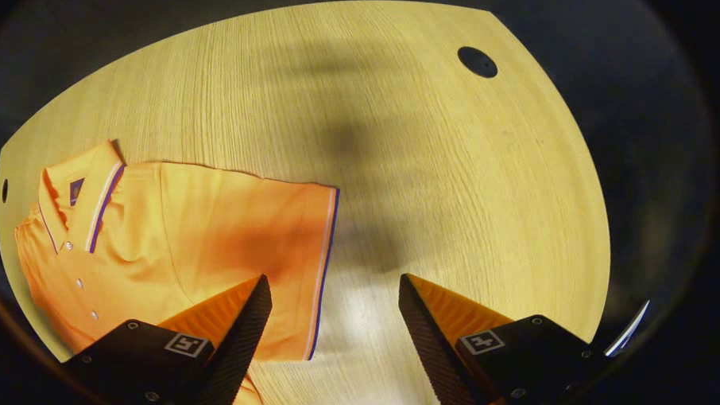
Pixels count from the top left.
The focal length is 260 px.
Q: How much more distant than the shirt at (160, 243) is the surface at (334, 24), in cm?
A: With the shirt at (160, 243) set to zero depth, the surface at (334, 24) sits at 5.7 cm.
